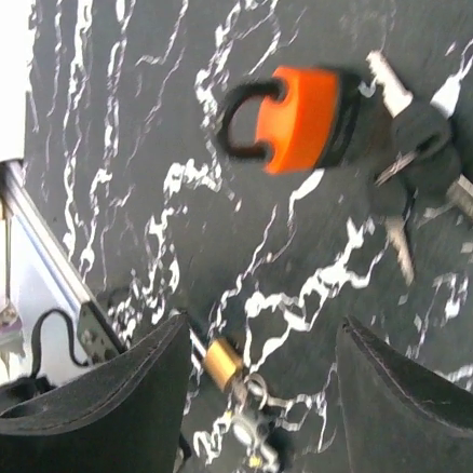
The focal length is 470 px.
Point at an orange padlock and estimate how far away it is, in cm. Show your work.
Pixel: (310, 96)
Edges: (287, 173), (290, 67)
Size in pixels = sqrt((290 - 287)^2 + (173 - 67)^2) = 106 px
Real size ≈ 4.3 cm
Distance = focal length * real size / size in pixels = 470 * 4.3 / 106 = 19.1 cm
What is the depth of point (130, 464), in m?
0.09
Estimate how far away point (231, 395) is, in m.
0.35
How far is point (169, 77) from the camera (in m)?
0.30
